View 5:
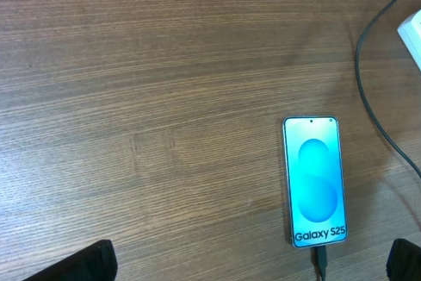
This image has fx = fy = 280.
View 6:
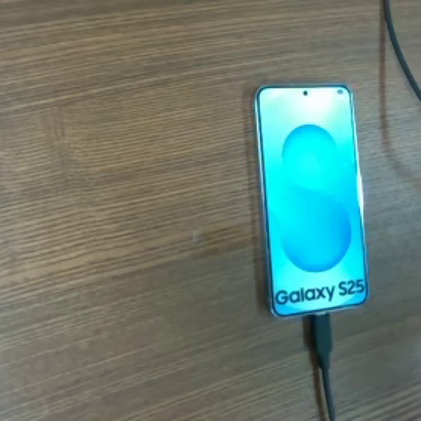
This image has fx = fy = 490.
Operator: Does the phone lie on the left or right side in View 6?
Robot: right
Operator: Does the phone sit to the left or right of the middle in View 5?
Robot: right
